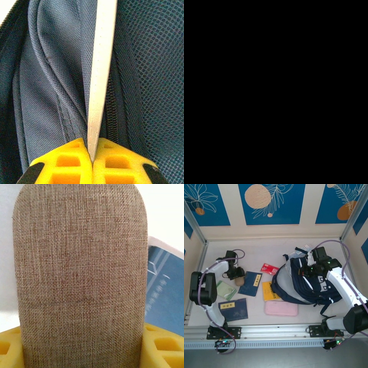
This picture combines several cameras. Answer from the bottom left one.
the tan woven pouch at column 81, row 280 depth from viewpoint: 58 millimetres.
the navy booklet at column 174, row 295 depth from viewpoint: 116 millimetres.
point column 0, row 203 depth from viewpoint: 83 millimetres.
